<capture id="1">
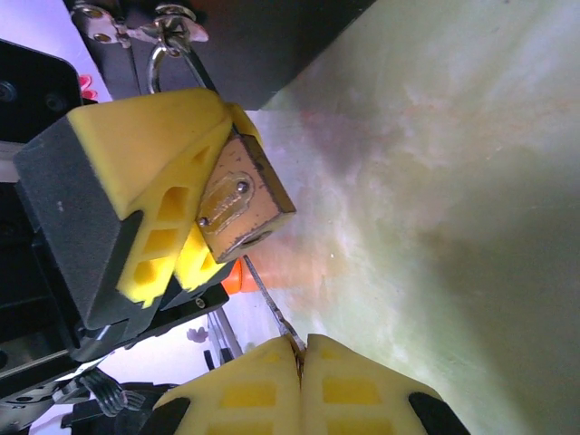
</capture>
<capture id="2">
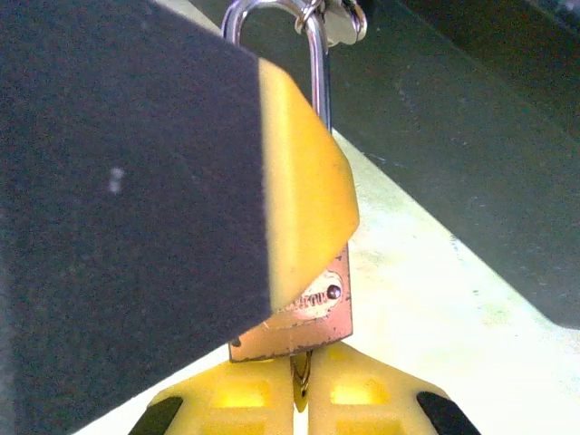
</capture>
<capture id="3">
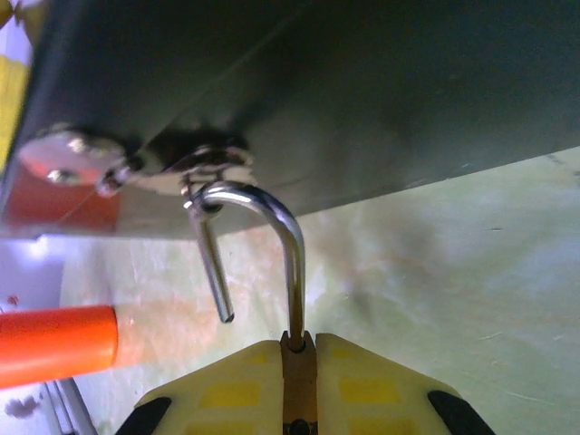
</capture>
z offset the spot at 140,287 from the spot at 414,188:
153 mm
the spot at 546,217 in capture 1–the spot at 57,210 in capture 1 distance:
106 mm
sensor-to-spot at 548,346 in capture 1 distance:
63 mm
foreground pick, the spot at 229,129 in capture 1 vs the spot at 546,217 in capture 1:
The spot at 546,217 in capture 1
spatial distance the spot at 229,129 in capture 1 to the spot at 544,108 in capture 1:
70 mm
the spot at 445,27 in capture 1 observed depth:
81 mm
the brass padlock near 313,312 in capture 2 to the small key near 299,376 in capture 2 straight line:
15 mm
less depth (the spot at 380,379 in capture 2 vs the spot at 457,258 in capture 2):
The spot at 380,379 in capture 2
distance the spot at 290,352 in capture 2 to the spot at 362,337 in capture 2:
53 mm
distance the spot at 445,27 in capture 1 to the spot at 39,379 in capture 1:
149 mm
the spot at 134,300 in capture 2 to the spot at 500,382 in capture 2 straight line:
124 mm
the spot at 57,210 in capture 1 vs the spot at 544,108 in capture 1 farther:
The spot at 57,210 in capture 1
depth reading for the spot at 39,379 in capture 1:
107 mm
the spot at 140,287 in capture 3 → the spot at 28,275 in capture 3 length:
390 mm
